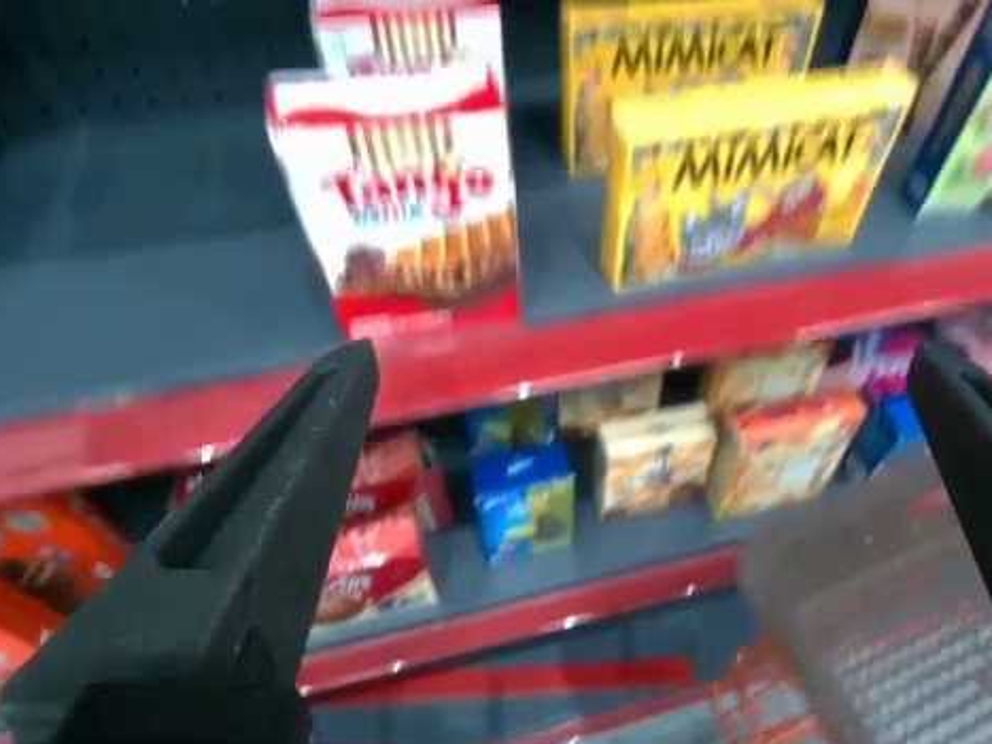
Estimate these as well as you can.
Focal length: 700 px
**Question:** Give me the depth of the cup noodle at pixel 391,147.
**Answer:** 30.9cm

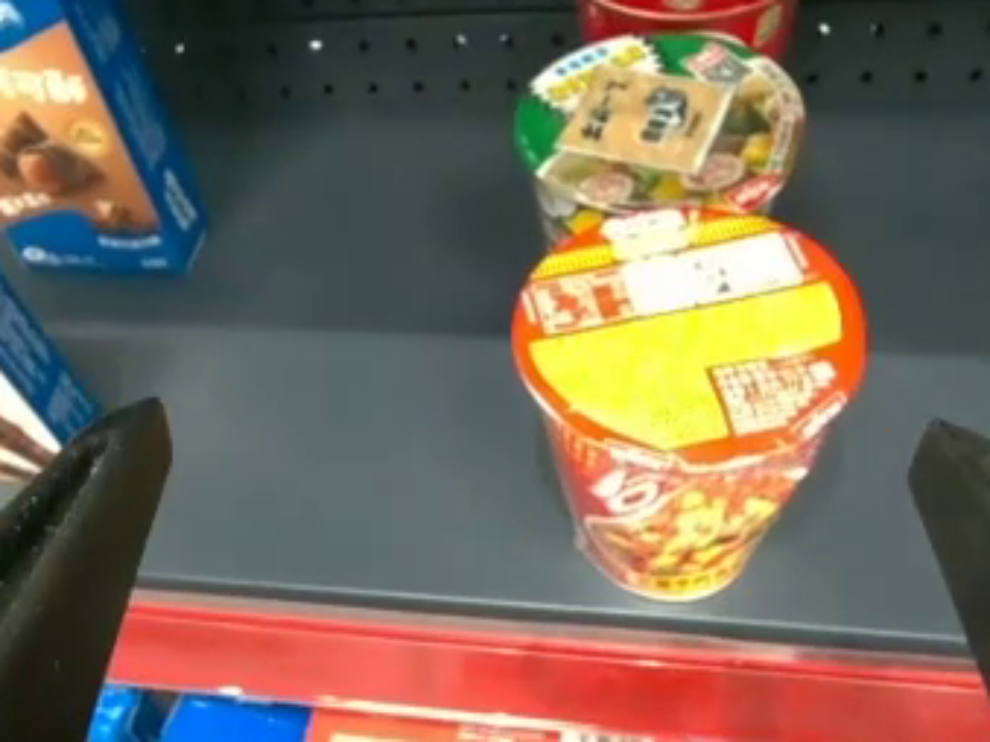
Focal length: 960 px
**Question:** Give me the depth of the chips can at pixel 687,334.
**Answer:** 25.7cm

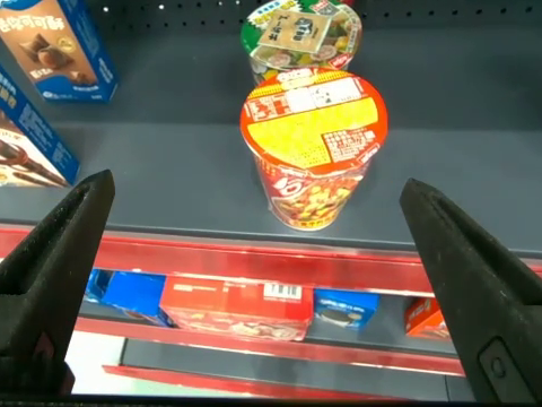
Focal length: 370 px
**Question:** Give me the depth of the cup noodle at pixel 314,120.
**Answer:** 23.8cm

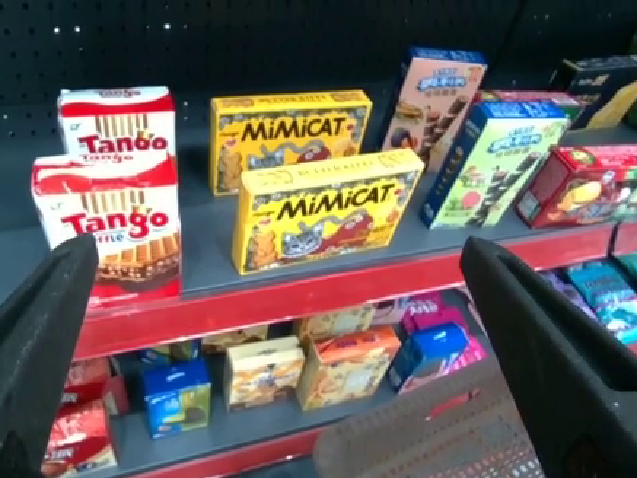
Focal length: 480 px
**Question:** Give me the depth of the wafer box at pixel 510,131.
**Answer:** 45.8cm

